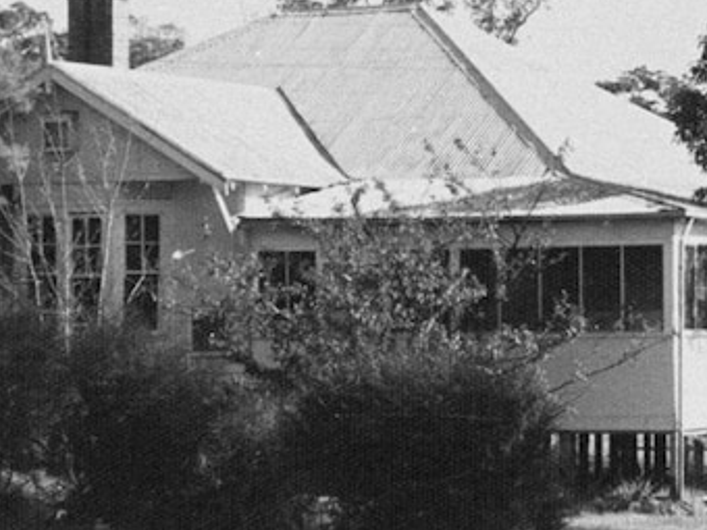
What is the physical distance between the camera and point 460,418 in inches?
777

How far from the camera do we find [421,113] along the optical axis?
33505 millimetres

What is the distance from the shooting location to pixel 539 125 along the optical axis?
32.5 metres

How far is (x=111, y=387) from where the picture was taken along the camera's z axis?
855 inches

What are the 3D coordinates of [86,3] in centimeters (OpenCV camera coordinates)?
(-437, -429, 3594)

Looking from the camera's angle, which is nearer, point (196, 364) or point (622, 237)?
point (196, 364)

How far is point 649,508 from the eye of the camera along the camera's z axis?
26.6 metres

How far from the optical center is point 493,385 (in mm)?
19806

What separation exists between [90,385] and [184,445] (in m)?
1.24

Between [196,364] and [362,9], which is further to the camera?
[362,9]

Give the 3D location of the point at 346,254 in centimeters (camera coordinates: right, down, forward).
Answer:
(-8, -12, 2420)

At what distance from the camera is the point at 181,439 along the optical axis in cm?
2130

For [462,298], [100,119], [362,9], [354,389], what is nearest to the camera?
[354,389]

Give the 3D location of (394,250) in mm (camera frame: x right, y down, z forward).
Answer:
(446, -160, 24004)

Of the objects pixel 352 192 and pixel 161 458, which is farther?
pixel 352 192

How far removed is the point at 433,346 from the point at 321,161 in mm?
10769

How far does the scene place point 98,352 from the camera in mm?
21959

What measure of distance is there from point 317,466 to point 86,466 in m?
2.75

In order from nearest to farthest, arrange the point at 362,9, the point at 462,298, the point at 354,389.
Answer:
the point at 354,389 → the point at 462,298 → the point at 362,9

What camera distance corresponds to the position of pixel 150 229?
30543 millimetres

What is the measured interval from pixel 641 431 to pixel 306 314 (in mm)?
5185

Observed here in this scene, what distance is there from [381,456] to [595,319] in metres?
7.85

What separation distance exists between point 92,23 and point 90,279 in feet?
23.0
